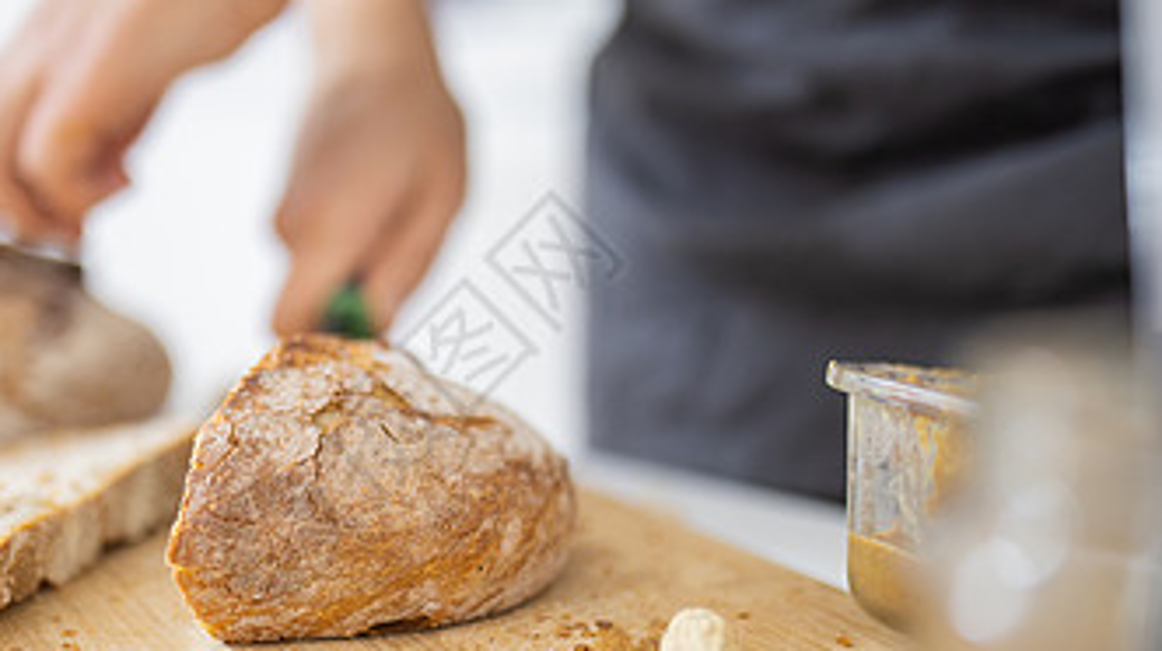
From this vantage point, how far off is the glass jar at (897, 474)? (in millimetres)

Around 495 mm.

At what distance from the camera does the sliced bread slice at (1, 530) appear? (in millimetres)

Around 542 mm.

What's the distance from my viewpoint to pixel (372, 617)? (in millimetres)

Around 514 mm.

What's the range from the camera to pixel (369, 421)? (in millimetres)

Around 523 mm.

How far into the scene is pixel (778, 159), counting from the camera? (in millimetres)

Around 752 mm.

